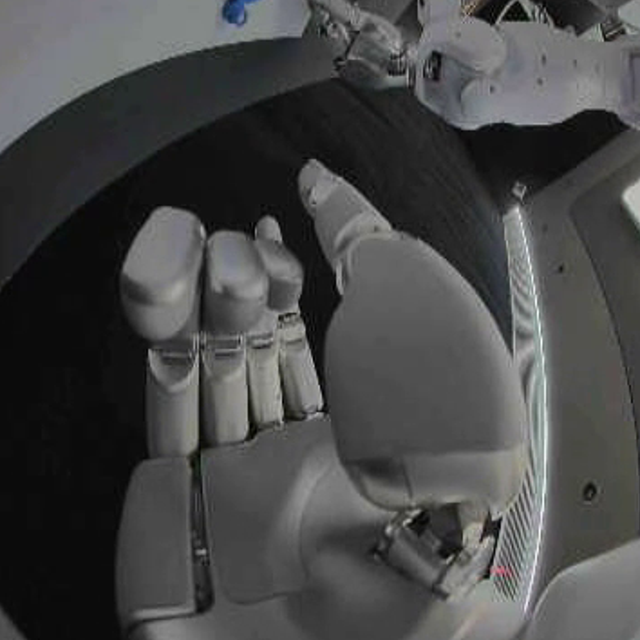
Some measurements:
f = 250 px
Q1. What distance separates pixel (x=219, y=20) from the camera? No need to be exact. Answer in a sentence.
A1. The distance between the lens and pixel (x=219, y=20) is 15 centimetres.

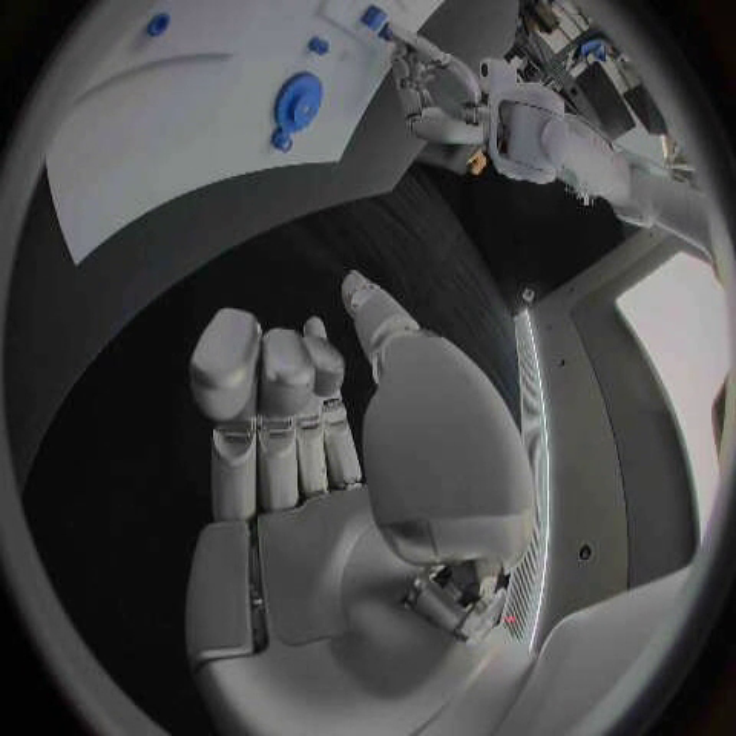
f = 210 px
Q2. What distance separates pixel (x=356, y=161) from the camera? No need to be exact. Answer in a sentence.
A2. The distance between the lens and pixel (x=356, y=161) is 35 centimetres.

